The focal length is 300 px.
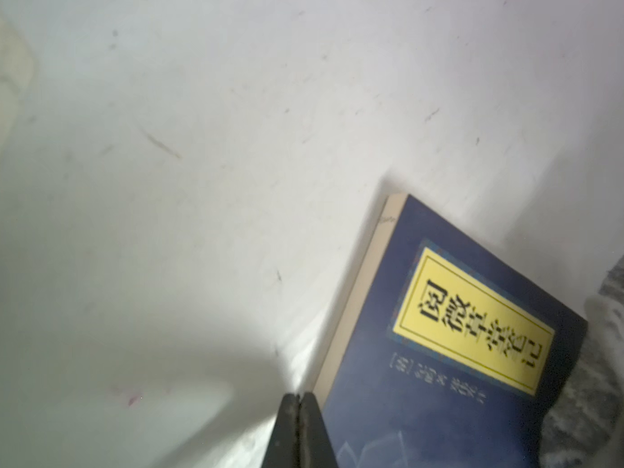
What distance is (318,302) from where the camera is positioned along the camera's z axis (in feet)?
0.348

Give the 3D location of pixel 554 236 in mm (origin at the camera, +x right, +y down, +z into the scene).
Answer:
(126, 1, 161)

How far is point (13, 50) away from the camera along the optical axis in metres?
0.067

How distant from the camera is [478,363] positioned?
11.8cm

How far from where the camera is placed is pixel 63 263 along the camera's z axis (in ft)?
0.243

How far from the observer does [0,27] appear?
6.5 centimetres

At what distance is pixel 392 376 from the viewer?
10.1 cm

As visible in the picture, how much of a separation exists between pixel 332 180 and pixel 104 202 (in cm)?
6.8

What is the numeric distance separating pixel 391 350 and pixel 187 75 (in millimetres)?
100

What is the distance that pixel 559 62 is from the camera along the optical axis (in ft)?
0.508

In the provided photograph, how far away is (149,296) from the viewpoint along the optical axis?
0.273 ft

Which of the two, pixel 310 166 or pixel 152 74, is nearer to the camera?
pixel 152 74

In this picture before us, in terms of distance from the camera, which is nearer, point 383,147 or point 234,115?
point 234,115

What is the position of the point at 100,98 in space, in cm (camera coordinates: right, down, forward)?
(-5.3, -3.2, 7.5)

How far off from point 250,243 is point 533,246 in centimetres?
14.2

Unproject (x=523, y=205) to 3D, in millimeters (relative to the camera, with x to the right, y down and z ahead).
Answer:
(102, -13, 148)

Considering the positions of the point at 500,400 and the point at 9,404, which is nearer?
the point at 9,404

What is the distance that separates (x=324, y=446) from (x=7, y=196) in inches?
3.65

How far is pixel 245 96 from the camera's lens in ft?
0.297

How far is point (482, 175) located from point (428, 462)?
0.362 feet

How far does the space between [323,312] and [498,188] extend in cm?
9.8
